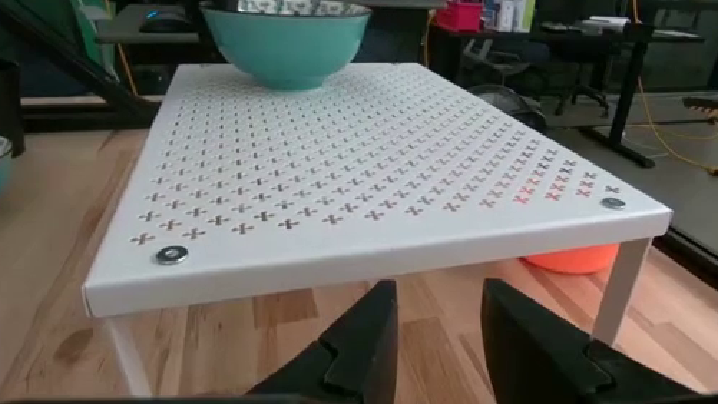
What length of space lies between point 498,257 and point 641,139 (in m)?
3.809

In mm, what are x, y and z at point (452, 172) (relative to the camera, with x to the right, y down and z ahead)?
(44, -14, 216)

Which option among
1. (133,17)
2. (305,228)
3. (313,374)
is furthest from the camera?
(133,17)

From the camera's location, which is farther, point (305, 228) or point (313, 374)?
point (305, 228)

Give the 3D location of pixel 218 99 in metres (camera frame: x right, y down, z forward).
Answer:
(-0.091, -0.067, 0.317)

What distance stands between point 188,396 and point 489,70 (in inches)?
125.52

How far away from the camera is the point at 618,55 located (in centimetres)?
338.2

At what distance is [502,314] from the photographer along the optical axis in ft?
0.279

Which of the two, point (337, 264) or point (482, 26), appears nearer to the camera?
point (337, 264)

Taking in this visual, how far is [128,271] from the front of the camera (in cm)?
14.2

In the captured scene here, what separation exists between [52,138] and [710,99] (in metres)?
5.336

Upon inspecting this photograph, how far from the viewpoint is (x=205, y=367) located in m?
0.286

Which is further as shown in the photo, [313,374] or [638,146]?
[638,146]

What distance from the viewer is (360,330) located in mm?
78

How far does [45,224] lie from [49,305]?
13.4 centimetres

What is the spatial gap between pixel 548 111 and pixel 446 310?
3.525 meters

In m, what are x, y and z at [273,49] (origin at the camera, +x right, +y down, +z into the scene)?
(-0.054, -0.097, 0.307)

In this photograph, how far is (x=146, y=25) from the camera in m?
1.092

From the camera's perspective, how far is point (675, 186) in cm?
260.7

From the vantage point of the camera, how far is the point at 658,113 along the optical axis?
155.00 inches

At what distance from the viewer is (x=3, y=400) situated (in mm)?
261

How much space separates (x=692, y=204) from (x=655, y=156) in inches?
28.62

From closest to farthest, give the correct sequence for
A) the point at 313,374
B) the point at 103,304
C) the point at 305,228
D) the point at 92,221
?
the point at 313,374
the point at 103,304
the point at 305,228
the point at 92,221
